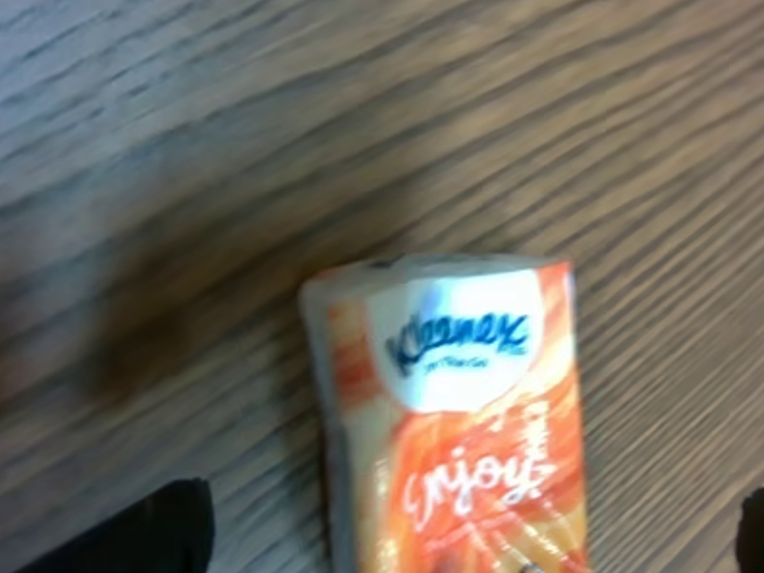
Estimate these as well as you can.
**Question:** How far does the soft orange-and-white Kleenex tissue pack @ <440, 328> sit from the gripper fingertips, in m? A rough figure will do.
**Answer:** Close to 0.03 m.

